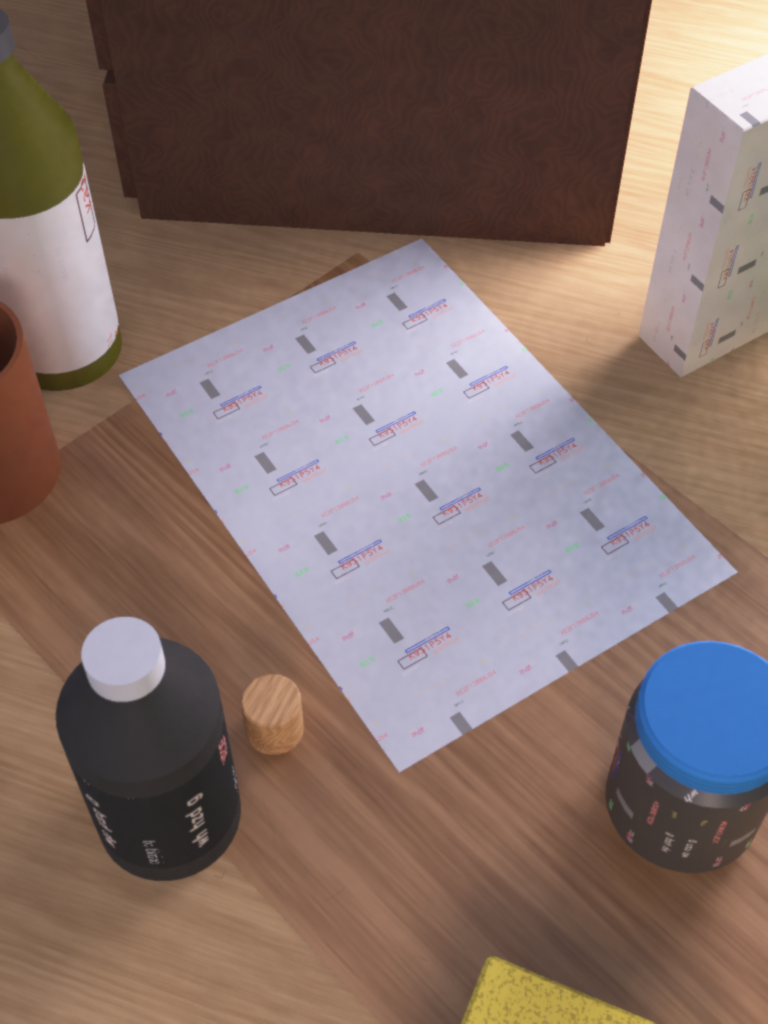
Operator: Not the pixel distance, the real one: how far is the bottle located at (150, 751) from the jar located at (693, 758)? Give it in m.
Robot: Roughly 0.216 metres
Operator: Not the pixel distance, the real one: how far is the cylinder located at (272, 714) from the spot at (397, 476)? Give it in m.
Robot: Roughly 0.174 metres
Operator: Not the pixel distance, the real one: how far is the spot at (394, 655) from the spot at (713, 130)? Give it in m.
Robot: Roughly 0.302 metres
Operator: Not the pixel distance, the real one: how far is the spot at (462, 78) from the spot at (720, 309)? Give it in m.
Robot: Roughly 0.193 metres
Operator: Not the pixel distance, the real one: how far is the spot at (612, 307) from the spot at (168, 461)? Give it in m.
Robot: Roughly 0.281 metres
